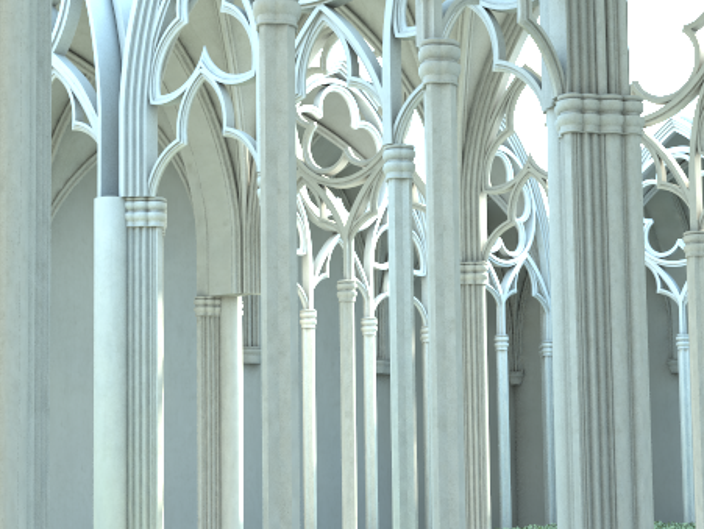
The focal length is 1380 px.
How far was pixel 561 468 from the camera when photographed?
8732 millimetres

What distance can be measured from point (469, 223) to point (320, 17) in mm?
5097

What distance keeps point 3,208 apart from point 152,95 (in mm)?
6806

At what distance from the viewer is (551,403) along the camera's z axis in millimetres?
23445

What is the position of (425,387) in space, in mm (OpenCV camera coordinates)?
(1117, 1879, 21012)

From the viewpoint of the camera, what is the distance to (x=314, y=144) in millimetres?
23641

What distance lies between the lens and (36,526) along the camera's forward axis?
5.30 meters

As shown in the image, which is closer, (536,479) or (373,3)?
(373,3)

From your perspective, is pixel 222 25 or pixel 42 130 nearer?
pixel 42 130

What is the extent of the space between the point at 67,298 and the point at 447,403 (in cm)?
1474

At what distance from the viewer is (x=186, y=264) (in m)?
23.2

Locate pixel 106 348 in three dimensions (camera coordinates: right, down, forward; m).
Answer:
(-2.00, 0.70, 11.56)

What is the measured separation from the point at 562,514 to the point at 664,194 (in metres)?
18.8

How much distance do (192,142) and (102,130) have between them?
5.72m

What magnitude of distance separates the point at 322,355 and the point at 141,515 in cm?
1410

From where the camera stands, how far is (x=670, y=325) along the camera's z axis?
90.1 ft

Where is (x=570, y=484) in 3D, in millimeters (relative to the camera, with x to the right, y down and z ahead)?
(1364, 1374, 8517)

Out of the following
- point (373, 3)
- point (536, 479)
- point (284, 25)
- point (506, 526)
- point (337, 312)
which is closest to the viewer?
point (284, 25)

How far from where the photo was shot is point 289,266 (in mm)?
6564

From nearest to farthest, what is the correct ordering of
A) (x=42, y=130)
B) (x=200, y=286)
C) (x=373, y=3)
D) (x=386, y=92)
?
(x=42, y=130)
(x=386, y=92)
(x=373, y=3)
(x=200, y=286)

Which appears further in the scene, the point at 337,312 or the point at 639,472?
the point at 337,312

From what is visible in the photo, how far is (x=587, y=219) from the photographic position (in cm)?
867

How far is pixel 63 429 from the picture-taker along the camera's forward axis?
826 inches
